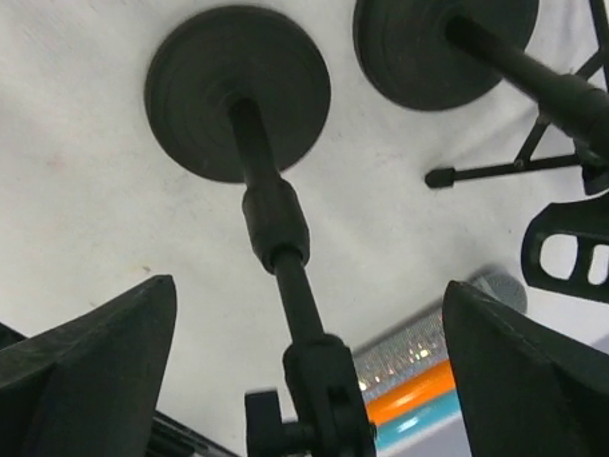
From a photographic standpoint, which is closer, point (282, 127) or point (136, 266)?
point (282, 127)

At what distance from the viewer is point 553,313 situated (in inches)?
21.14

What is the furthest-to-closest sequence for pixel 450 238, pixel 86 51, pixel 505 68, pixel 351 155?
pixel 450 238 > pixel 351 155 > pixel 86 51 > pixel 505 68

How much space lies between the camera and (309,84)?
1.036 ft

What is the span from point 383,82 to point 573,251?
0.28 m

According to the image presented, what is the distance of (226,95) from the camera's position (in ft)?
1.00

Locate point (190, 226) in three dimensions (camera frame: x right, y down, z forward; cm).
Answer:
(-7.9, -0.2, 37.0)

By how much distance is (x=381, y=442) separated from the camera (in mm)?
554

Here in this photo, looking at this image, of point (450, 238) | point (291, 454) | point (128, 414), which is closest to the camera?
point (128, 414)

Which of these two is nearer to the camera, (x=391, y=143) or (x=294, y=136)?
(x=294, y=136)

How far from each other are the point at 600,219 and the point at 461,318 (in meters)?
0.10

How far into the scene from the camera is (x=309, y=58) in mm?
305

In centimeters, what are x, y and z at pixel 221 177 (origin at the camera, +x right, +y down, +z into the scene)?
(-5.3, -3.3, 34.0)

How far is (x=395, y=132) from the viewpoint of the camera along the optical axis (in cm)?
36.1

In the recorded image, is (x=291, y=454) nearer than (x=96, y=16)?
Yes

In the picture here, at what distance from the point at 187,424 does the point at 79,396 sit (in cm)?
45.5

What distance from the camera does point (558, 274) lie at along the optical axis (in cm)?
49.8

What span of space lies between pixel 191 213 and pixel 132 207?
0.126 feet

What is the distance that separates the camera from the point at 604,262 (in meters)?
0.50

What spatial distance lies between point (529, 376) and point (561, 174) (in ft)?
1.25

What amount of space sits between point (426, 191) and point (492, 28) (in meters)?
0.13

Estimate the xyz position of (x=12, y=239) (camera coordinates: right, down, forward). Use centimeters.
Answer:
(-18.9, 0.7, 34.5)

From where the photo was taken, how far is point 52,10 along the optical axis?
269 mm
